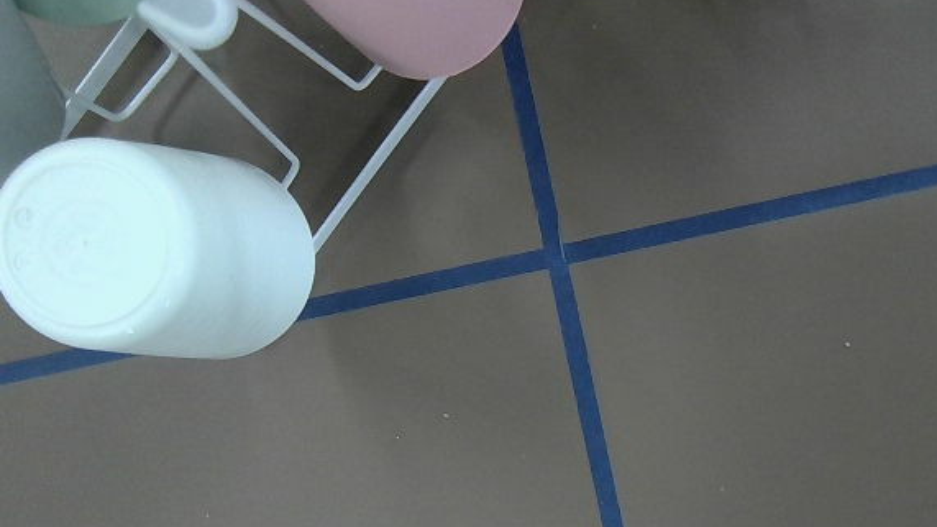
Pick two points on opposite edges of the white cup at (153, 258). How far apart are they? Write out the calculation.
Real size ≈ 5.8 cm
Edges: (143, 353), (166, 149)
Apparent size = sqrt((166 - 143)^2 + (353 - 149)^2) = 205 px
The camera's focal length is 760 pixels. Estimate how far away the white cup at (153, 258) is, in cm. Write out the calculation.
Distance = focal length * real size / apparent size = 760 * 5.8 / 205 = 21.5 cm
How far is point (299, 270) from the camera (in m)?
0.269
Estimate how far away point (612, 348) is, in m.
0.361
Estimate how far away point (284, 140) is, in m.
0.359
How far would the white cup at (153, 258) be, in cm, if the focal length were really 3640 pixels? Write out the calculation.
Distance = focal length * real size / apparent size = 3640 * 5.8 / 205 = 103.0 cm
